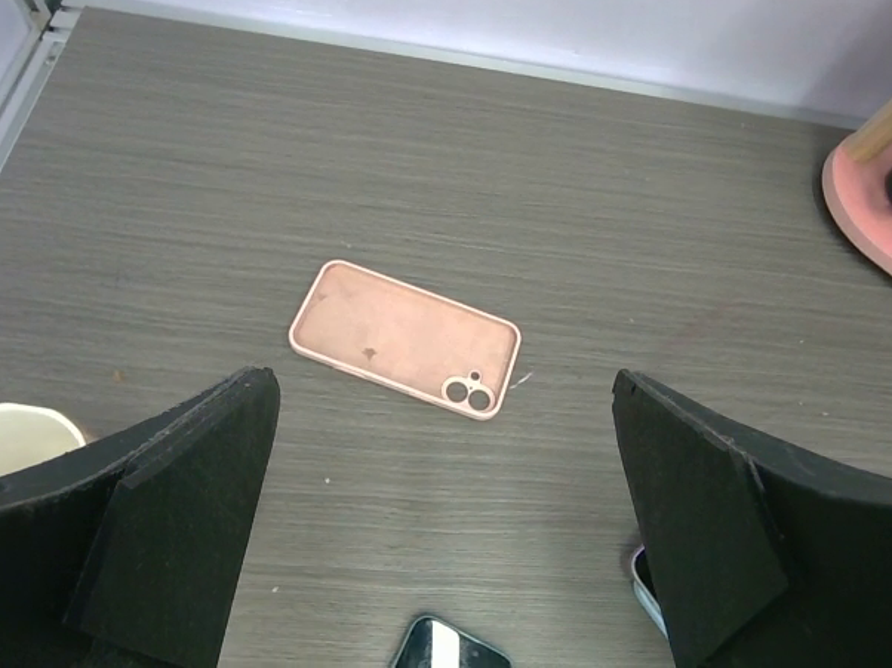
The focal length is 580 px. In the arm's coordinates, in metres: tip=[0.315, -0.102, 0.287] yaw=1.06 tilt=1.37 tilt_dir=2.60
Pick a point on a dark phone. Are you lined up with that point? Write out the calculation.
Dark phone: pixel (434, 645)
Where the gripper would land if it went straight down: (387, 531)
Offset right in the image ≈ 0.032 m
Offset up in the image ≈ -0.066 m
Image right, in the arm's axes = (cos(yaw), sin(yaw)) = (cos(1.06), sin(1.06)) = (0.489, 0.872)
Image up, in the arm's axes = (-sin(yaw), cos(yaw)) = (-0.872, 0.489)
Move = offset right * image right + offset up * image up = 0.032 * (0.489, 0.872) + (-0.066) * (-0.872, 0.489) = (0.073, -0.004) m
New position = tip + move = (0.315, -0.102) + (0.073, -0.004) = (0.388, -0.106) m
Length of the move = sqrt(0.073^2 + (-0.004)^2) = 0.073 m
Lined up (within 0.02 m)? 0.073 >= 0.02, so no
